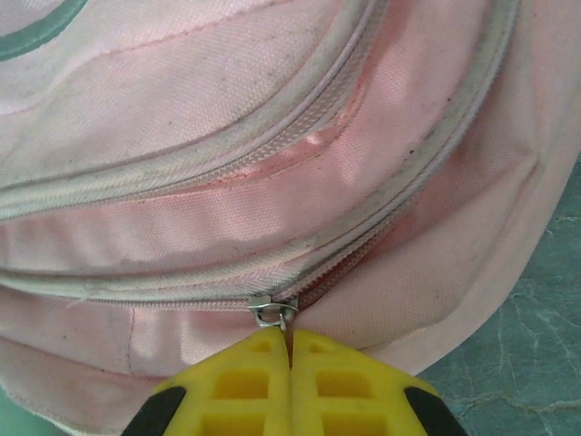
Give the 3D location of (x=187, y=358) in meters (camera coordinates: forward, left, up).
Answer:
(0.112, 0.034, -0.045)

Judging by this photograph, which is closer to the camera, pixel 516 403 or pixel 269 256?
pixel 269 256

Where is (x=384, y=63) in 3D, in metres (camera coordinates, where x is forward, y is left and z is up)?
(0.091, -0.023, 0.039)

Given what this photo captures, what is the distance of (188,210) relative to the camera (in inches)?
4.02

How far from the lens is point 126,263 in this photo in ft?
0.36

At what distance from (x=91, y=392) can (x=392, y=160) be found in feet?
0.41

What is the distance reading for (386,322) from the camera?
9.8 cm

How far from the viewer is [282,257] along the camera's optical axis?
9.5cm

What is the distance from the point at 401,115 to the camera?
93 millimetres

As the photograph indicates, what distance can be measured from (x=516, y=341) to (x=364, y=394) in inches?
4.01

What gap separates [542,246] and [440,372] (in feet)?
0.21

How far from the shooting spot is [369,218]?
94 mm

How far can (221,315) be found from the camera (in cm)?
10.9

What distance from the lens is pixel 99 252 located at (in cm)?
11.3

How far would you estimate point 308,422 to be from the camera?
0.06m

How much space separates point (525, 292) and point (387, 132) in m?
0.10

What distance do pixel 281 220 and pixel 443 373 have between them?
103 millimetres

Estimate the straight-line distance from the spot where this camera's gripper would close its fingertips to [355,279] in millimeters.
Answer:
25

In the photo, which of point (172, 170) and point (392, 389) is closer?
point (392, 389)

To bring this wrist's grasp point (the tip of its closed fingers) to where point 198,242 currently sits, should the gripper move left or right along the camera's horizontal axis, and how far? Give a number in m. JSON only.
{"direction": "left", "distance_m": 0.028}

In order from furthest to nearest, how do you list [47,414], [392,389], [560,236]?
[560,236] → [47,414] → [392,389]

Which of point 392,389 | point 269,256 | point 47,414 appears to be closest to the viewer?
point 392,389

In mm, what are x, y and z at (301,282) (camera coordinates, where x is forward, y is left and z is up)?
(99, -2, -19)

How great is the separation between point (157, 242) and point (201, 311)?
0.98 inches

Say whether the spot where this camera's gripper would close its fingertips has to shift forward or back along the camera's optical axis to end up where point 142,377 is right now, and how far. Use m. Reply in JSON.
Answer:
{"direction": "forward", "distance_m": 0.025}

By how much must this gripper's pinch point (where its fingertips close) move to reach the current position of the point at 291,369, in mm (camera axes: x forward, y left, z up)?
(-22, 1, 4)

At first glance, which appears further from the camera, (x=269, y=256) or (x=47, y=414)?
(x=47, y=414)
